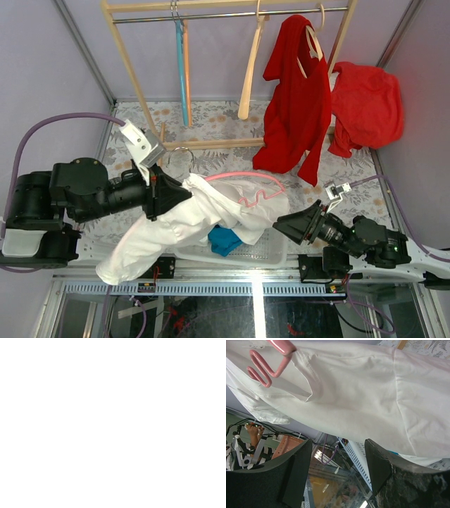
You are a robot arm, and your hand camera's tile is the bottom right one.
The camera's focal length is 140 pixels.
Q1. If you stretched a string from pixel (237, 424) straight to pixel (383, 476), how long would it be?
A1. Approximately 34.0 inches

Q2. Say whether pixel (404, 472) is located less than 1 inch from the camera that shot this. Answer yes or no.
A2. No

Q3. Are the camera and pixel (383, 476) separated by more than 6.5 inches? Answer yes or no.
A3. No

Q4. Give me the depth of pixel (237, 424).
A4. Approximately 28.7 inches

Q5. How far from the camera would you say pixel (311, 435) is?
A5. Approximately 36.4 inches

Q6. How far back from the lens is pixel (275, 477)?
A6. Approximately 2.6 inches

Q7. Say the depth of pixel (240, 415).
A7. Approximately 28.5 inches

